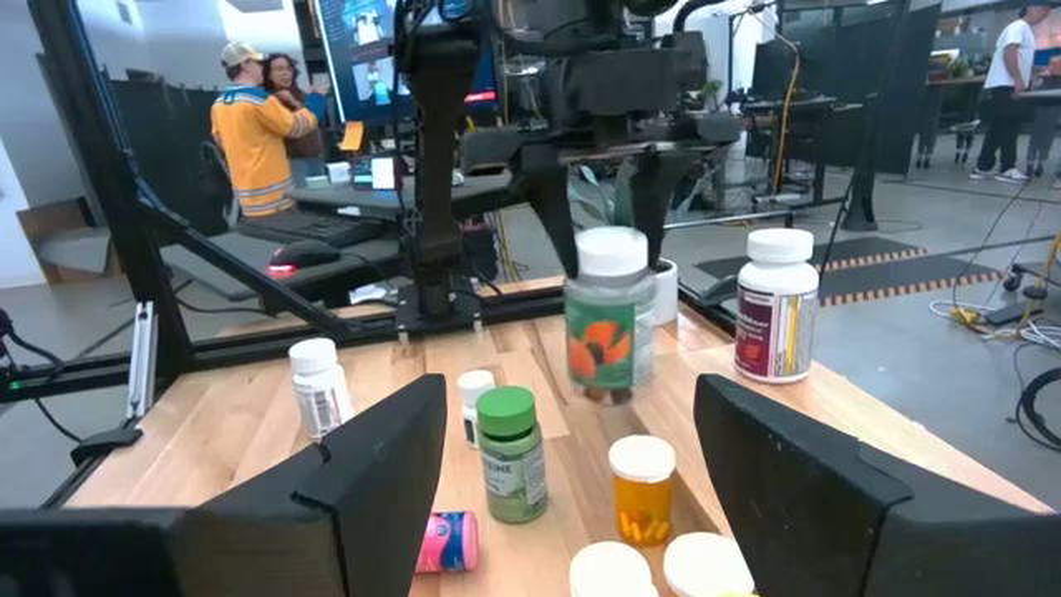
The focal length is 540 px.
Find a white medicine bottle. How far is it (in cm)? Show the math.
Location: (319, 378)
Edge pixels: (295, 394), (346, 380)
Size in the image = sqrt((346 - 295)^2 + (394 - 380)^2) = 53 px
Real size ≈ 5.0 cm
Distance from the camera = focal length * real size / size in the image = 540 * 5.0 / 53 = 50.9 cm
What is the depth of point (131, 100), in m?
3.484
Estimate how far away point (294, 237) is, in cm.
107.9
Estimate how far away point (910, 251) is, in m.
3.297
